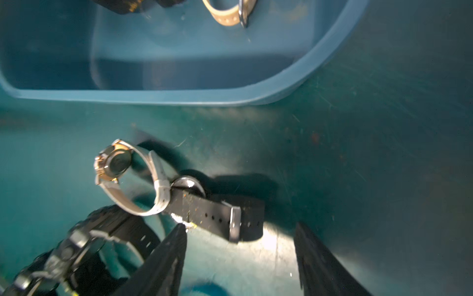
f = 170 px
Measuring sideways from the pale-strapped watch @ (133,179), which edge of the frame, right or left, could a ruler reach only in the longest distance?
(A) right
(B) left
A
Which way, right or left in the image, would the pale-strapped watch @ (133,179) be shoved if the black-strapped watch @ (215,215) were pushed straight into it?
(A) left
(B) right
A
